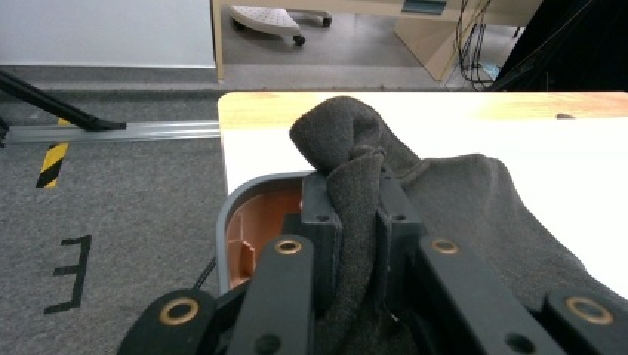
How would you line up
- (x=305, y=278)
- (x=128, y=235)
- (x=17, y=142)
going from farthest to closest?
(x=17, y=142) > (x=128, y=235) > (x=305, y=278)

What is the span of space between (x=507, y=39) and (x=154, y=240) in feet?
8.663

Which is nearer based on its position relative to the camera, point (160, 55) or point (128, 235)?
point (128, 235)

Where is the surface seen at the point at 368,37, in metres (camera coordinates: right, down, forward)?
(0.329, -0.862, 1.970)

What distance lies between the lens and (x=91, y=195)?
3.111 feet

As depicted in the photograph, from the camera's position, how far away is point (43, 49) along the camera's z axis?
3.690 ft

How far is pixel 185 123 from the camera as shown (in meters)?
1.187

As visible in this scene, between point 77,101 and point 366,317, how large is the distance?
1454mm

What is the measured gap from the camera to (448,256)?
0.226 ft

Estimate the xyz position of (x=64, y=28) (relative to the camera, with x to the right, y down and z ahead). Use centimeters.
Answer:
(-85.7, -51.1, 109.3)

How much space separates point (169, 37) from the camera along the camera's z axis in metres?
1.202

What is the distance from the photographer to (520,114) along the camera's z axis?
506mm

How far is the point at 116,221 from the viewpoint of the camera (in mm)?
912

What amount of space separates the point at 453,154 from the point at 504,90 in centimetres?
139.8

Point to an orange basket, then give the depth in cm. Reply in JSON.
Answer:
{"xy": [248, 222], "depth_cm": 19.7}

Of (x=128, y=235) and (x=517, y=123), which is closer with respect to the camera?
(x=517, y=123)

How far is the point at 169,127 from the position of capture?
116.7cm

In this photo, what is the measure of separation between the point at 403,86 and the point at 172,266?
136.7 cm
